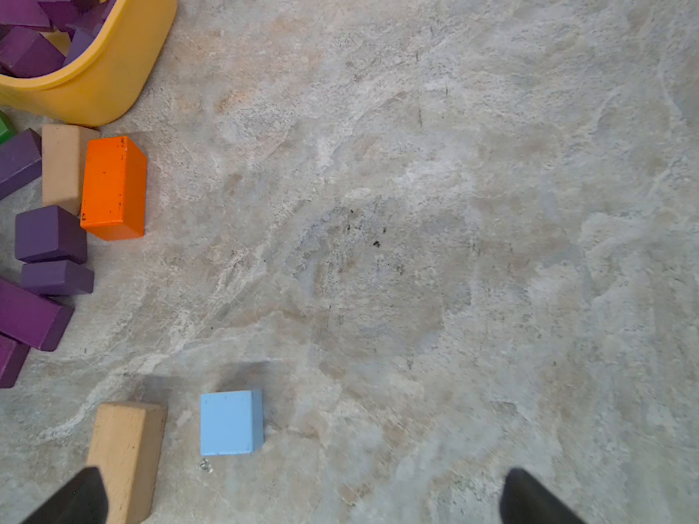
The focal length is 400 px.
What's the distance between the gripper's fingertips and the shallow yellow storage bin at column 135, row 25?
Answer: 12.4 inches
